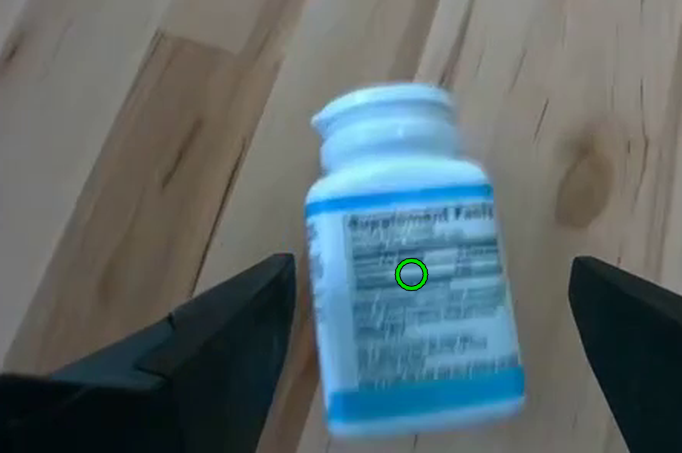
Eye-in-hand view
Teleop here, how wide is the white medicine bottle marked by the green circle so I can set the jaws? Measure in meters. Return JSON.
{"value_m": 0.046}

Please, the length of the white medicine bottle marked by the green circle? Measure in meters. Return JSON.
{"value_m": 0.083}

